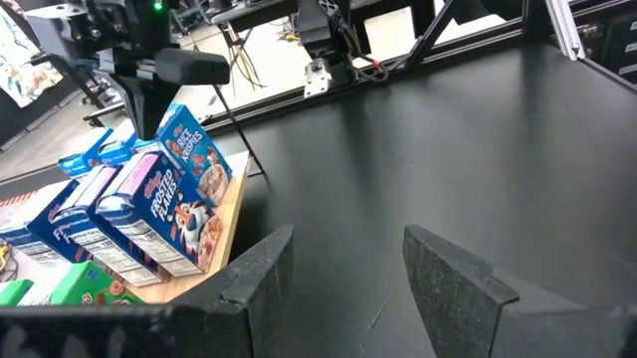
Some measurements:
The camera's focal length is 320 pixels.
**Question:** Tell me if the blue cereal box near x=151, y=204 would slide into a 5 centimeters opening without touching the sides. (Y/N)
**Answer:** N

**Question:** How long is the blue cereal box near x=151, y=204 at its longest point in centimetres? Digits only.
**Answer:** 12.2

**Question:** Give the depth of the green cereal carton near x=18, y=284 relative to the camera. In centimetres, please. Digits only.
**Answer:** 22.9

